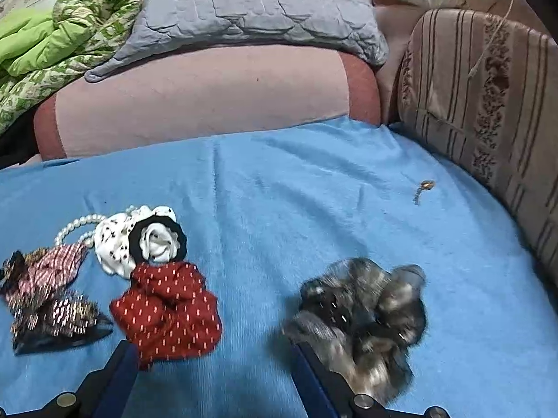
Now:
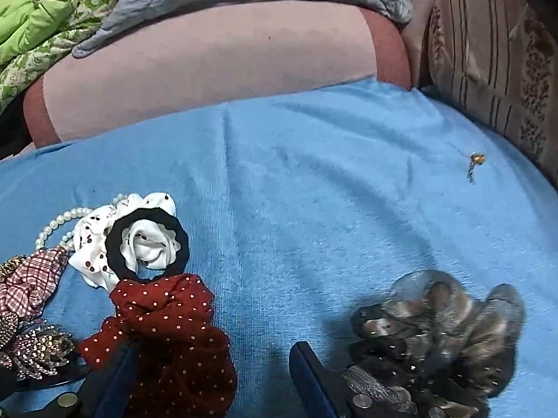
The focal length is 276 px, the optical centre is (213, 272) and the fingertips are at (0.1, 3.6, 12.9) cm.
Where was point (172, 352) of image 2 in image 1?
[178, 308]
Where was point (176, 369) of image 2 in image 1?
[181, 317]
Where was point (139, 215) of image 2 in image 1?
[154, 219]
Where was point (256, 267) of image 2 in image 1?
[234, 262]
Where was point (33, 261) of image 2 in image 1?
[60, 250]
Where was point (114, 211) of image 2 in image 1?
[129, 218]
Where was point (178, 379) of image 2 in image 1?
[183, 322]
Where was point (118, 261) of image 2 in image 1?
[137, 252]
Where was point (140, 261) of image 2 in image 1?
[150, 255]
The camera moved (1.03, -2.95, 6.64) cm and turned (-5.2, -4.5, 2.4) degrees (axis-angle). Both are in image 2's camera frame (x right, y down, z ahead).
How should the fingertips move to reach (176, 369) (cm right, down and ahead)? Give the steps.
Match in image 1: (181, 317)
Lens distortion: small
Without the rotation = (181, 317) rotated by (5.2, 4.5, -2.4) degrees = (204, 292)
Parallax in y = 292 − 369 = -77 px
Pixels from centre = 292 − 272 = 20 px
Depth = (focal length × move down − pixels from centre × move ahead) / parallax = (276 × (-2.95) − 20 × 6.64) / (-77) = (-814.2 − 132.8) / (-77) = -947 / (-77) = 12.3 cm
Right of the camera ≈ -1.8 cm
Down from the camera ≈ 4.6 cm
From the fingertips = (right, down, depth) − fingertips = (-1.8, 4.6, 12.3) − (0.1, 3.6, 12.9) = (-1.9, 1.0, -0.6) cm
If I closed now, would that point be between the fingertips? yes
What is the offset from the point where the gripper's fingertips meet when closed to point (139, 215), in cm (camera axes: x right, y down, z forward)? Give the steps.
Match in image 1: (154, 219)
Lens distortion: small
Without the rotation = (154, 219) rotated by (5.2, 4.5, -2.4) degrees = (173, 196)
Parallax in x = 173 − 139 = 34 px
Pixels from centre = 173 − 213 = -40 px
Depth = (focal length × move right − pixels from centre × move ahead) / parallax = (276 × 1.03 − (-40) × 6.64) / 34 = (284.28 − (-265.6)) / 34 = 549.88 / 34 = 16.2 cm
Right of the camera ≈ -4.6 cm
Down from the camera ≈ -3.5 cm
From the fingertips = (right, down, depth) − fingertips = (-4.6, -3.5, 16.2) − (0.1, 3.6, 12.9) = (-4.7, -7.1, 3.3) cm
If I closed now, would that point be between the fingertips? no
